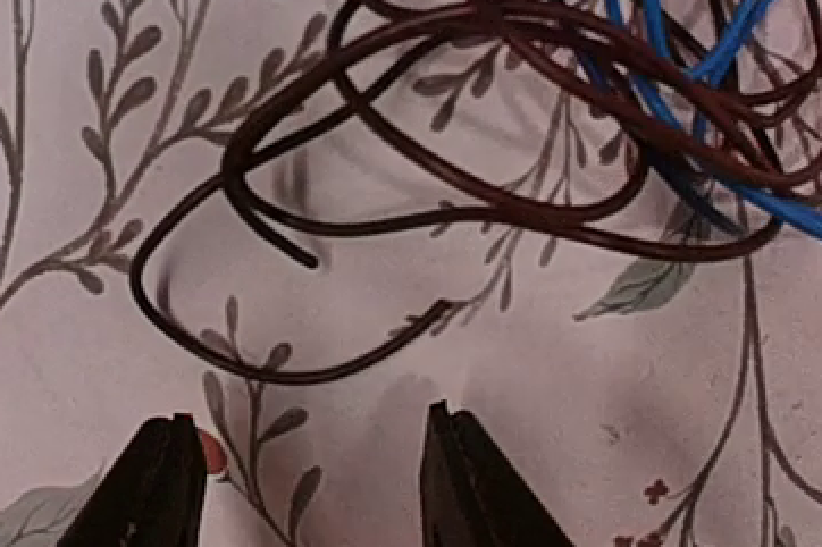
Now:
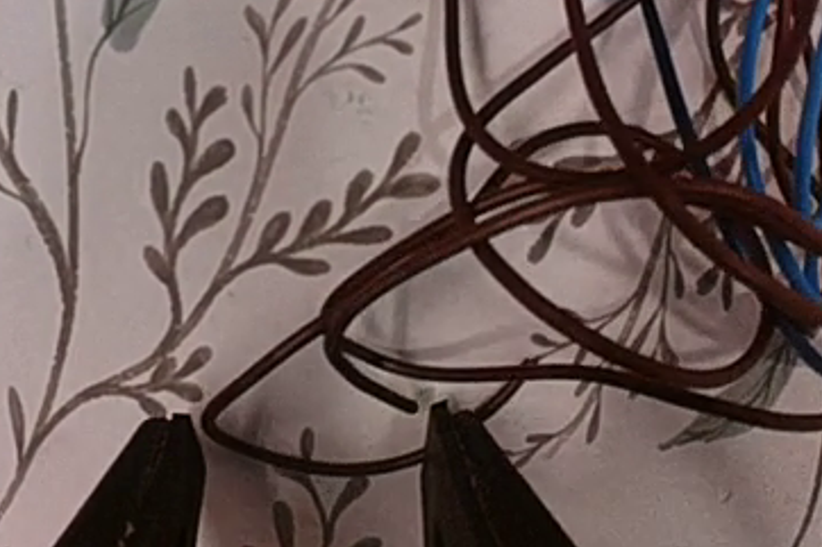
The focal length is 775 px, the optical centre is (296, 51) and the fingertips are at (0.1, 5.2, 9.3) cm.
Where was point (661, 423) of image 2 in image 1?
[574, 290]
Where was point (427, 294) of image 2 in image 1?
[333, 159]
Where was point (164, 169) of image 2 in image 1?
[100, 55]
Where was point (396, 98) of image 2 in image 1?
out of view
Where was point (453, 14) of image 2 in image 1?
out of view
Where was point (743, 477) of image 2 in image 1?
[665, 355]
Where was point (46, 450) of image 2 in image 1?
out of view
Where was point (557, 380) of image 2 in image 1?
[452, 225]
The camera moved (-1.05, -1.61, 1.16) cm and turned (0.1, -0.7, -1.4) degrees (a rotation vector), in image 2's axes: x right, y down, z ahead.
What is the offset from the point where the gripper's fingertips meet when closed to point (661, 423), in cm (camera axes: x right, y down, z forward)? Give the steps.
In image 1: (574, 290)
Lens distortion: too large to triangulate
Estimated depth: about 9.2 cm
Right of the camera: about 5.1 cm
Down from the camera: about 5.2 cm
Offset = (right, down, depth) - fingertips = (5.1, 5.2, 9.2) - (0.1, 5.2, 9.3) = (5.0, 0.0, -0.1) cm
Would the fingertips close on that exact spot? no
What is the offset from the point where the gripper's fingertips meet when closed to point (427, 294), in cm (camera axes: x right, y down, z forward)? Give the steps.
In image 1: (333, 159)
Lens distortion: too large to triangulate
Estimated depth: about 9.8 cm
Right of the camera = (x - centre x) * depth / focal length = (427 - 296) * 9.8 / 775 = 1.7 cm
Down from the camera = (y - centre y) * depth / focal length = (294 - 51) * 9.8 / 775 = 3.1 cm
Offset = (right, down, depth) - fingertips = (1.7, 3.1, 9.8) - (0.1, 5.2, 9.3) = (1.6, -2.1, 0.5) cm
Would the fingertips close on that exact spot? maybe
